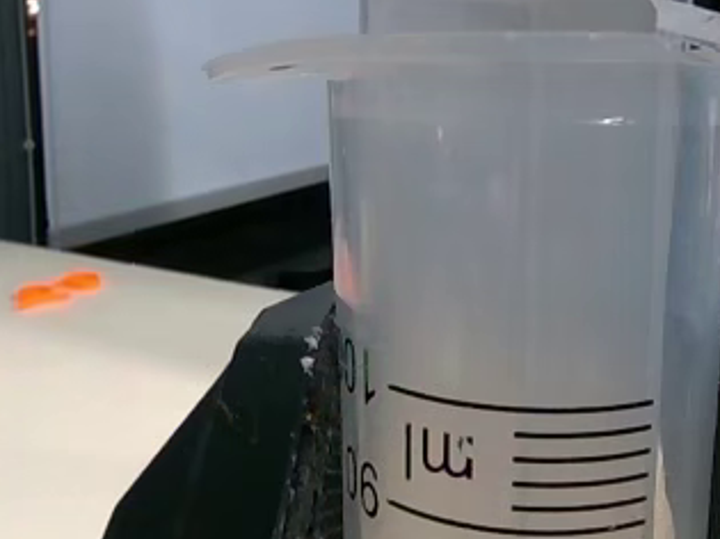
point-to-point distance the spot at pixel (590,480)–the syringe @ (529,398) ... 0.4 inches.
range to the syringe @ (529,398) ... 3.0 inches.
line length the spot at pixel (497,398) to the spot at pixel (348,517) ... 0.9 inches.
the spot at pixel (348,517) depth ... 3.5 inches.
the spot at pixel (590,480) camera depth ... 3.0 inches.
camera range to the spot at pixel (97,277) ... 28.6 inches.
the spot at pixel (421,243) observed depth ... 3.1 inches.
dist the spot at pixel (428,409) to the spot at pixel (408,277) ... 0.5 inches.
